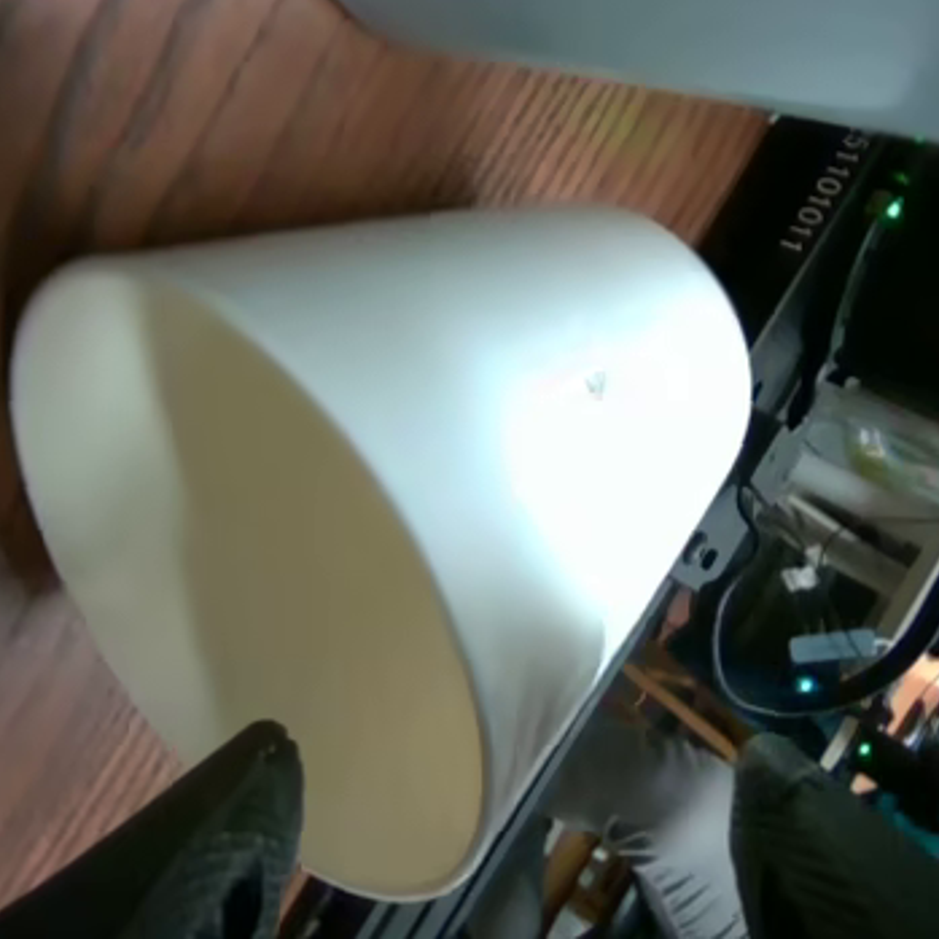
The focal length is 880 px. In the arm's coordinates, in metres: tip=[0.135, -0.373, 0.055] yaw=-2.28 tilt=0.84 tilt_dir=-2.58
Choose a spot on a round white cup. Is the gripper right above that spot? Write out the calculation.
Round white cup: at (466, 429)
Where the gripper would land: (189, 490)
Gap right in the image ≈ 0.011 m
Gap up in the image ≈ 0.032 m
Image right, in the arm's axes = (cos(yaw), sin(yaw)) = (cos(-2.28), sin(-2.28)) = (-0.651, -0.759)
Image up, in the arm's axes = (-sin(yaw), cos(yaw)) = (0.759, -0.651)
Move = gap right · image right + gap up · image up = 0.011 · (-0.651, -0.759) + 0.032 · (0.759, -0.651) = (0.017, -0.029) m
New position = tip + move = (0.135, -0.373) + (0.017, -0.029) = (0.152, -0.402) m
Length of the move = √(0.017² + (-0.029)²) = 0.034 m
Lined up (within 0.02 m)? 0.034 ≥ 0.02, so no
